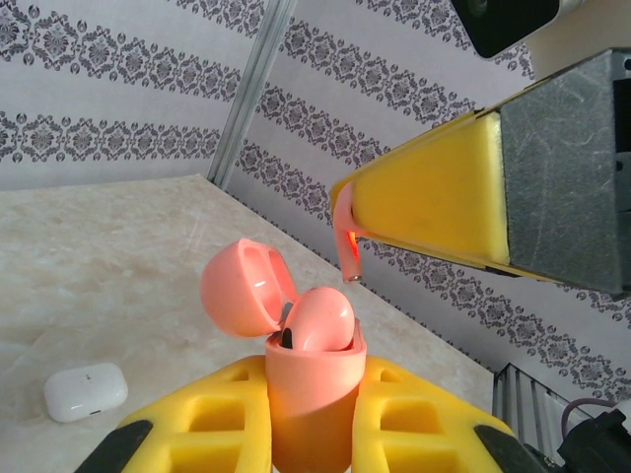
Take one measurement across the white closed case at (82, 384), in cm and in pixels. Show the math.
True size ≈ 4.2 cm
Edge pixels: (78, 367), (91, 414)
Size in the image = √((91 - 78)² + (414 - 367)²) = 49 px
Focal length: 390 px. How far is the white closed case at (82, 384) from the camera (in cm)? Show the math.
Distance from the camera = focal length · true size / size in the image = 390 · 4.2 / 49 = 33.4 cm
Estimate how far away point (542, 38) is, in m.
0.148
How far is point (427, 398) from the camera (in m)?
0.071
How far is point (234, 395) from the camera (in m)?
0.072
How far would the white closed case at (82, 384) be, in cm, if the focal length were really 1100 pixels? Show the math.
Distance from the camera = focal length · true size / size in the image = 1100 · 4.2 / 49 = 94.3 cm
